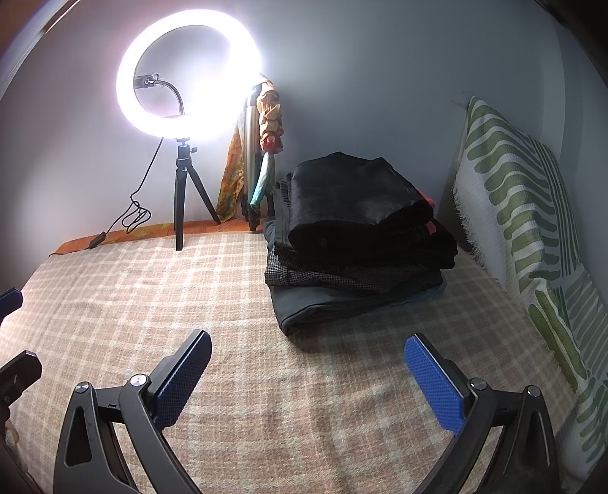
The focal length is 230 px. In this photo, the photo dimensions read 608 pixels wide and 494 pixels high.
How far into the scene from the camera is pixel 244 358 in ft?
0.793

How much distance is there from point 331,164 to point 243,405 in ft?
1.237

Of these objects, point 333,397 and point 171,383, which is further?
point 333,397

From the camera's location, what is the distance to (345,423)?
184 mm

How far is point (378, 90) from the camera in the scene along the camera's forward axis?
40.9cm

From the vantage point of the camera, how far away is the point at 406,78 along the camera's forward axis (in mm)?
391

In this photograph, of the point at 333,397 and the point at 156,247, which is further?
the point at 156,247

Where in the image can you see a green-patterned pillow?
(512,212)

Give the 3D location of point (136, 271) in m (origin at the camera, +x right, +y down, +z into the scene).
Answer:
(-0.308, 0.017, 0.344)

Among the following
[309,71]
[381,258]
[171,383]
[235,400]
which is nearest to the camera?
[171,383]

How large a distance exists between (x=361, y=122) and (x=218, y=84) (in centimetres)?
31.8

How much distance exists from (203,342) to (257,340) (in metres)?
0.174

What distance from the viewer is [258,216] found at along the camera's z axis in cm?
46.8

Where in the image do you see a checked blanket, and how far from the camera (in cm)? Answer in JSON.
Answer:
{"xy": [265, 380], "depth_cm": 22.2}

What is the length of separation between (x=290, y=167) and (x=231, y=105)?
19.9cm

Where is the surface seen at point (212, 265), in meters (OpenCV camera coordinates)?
(-0.160, 0.006, 0.378)

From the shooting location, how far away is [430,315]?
30.7 centimetres

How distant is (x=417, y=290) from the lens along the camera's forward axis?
0.272m

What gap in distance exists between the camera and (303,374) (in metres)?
0.230
